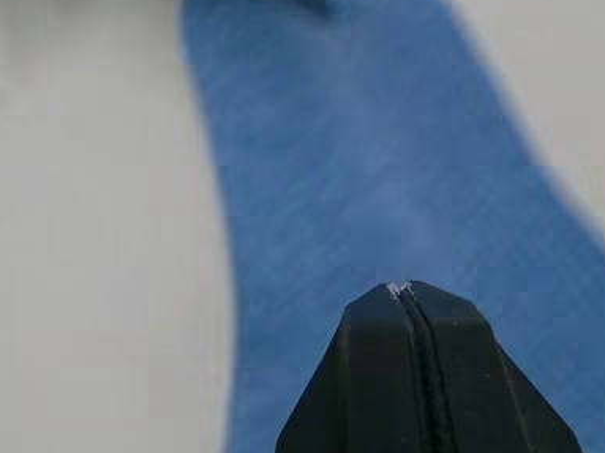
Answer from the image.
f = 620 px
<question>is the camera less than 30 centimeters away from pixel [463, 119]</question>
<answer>Yes.</answer>
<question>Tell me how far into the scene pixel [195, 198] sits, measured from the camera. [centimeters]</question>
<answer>Pixel [195, 198] sits about 13.8 centimeters away.</answer>
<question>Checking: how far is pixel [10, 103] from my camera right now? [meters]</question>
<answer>Depth: 0.157 meters.</answer>
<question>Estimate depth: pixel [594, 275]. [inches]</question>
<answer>I'd say 5.0 inches.</answer>
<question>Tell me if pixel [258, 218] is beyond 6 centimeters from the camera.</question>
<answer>Yes.</answer>
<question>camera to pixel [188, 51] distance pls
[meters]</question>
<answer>0.170 meters.</answer>
